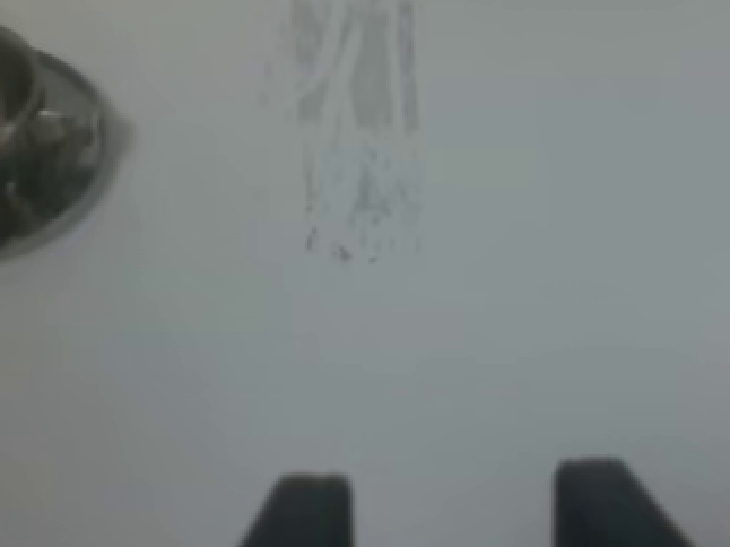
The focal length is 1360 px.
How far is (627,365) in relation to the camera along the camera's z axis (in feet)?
1.359

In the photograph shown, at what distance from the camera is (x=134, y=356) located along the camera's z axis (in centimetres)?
41.4

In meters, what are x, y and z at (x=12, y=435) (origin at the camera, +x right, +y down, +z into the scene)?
(-0.101, 0.046, 0.398)

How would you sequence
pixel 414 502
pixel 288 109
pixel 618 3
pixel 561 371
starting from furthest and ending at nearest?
pixel 618 3, pixel 288 109, pixel 561 371, pixel 414 502

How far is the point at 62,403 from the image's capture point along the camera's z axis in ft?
1.328

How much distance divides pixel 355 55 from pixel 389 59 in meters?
0.012

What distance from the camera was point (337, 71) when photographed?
1.589ft

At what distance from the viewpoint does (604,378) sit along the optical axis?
1.350 ft

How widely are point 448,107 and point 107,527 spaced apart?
0.614ft

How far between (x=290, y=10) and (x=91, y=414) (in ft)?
0.585

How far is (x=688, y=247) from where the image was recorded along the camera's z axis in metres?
0.440

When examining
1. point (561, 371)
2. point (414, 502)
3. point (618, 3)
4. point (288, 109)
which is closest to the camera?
point (414, 502)

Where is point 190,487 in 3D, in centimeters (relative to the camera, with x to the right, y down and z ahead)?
(-4.9, 6.0, 38.9)

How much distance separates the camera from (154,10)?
50.1 cm

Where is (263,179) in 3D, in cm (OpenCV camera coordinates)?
(-3.4, -3.1, 45.4)

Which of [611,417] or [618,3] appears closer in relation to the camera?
[611,417]

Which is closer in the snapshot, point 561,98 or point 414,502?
point 414,502

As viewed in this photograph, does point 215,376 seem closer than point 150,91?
Yes

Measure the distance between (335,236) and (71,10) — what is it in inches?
5.64

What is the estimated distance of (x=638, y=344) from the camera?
1.373 ft

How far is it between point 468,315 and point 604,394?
0.048 m

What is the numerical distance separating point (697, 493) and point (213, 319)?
15.2 cm

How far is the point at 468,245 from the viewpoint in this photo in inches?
17.32
